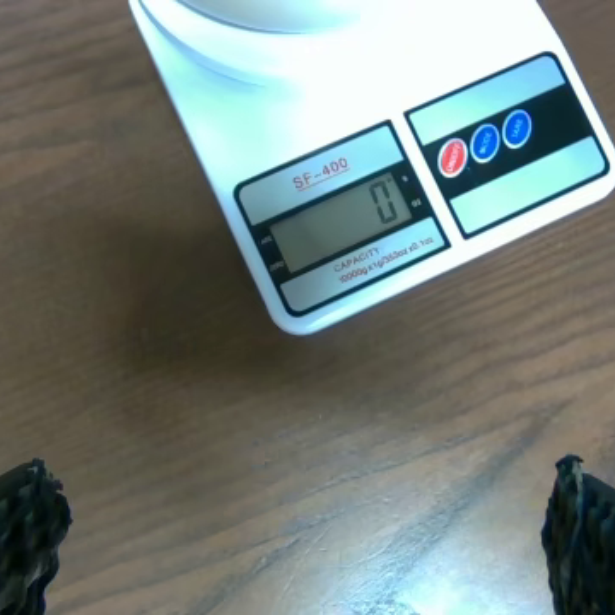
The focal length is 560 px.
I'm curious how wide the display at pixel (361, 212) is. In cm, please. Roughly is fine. 2
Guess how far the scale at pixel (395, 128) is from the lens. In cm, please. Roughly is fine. 22
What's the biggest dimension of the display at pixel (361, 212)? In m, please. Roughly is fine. 0.05
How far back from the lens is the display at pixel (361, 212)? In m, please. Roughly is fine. 0.21
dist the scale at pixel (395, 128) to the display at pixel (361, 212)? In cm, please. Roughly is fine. 4
